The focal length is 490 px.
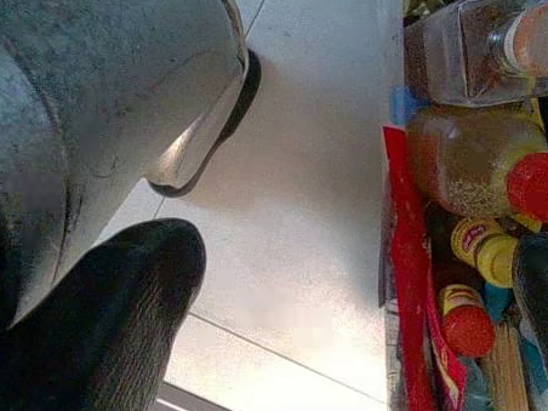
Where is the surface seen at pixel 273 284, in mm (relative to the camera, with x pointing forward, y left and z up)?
(650, 0, -104)

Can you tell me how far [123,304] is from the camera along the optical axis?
68 mm

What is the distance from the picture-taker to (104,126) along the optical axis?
91 millimetres

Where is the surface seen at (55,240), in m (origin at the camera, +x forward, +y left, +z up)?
(0.082, 0.035, -0.006)

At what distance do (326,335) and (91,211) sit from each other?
604 mm

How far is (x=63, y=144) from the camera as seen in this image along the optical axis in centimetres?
7.9

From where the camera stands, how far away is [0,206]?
0.07 m

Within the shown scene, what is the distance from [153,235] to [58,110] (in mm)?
24

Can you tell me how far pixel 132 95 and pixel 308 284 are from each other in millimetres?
564

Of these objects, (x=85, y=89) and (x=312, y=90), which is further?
(x=312, y=90)

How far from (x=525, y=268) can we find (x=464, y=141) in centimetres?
20.5

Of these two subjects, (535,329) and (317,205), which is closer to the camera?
(535,329)

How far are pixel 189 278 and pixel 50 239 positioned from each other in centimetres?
2.6

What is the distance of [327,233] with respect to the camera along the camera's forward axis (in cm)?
62.6

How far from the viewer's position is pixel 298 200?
61.9 cm

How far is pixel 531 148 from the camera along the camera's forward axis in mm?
255

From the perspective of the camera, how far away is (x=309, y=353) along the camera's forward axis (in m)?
0.67

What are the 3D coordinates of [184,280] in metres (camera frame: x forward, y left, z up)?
(0.093, 0.016, -0.014)

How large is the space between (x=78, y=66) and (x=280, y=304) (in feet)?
1.96

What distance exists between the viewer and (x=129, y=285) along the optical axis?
0.07 metres

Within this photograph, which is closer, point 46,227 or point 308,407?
point 46,227
